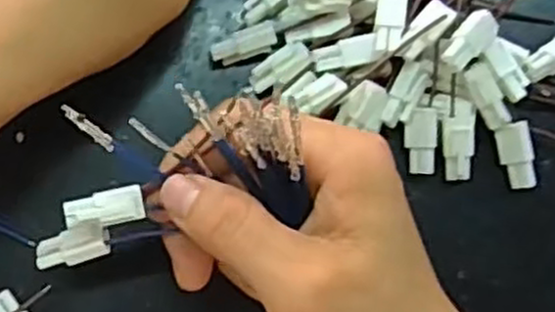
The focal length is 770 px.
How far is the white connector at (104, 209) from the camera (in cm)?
24.3
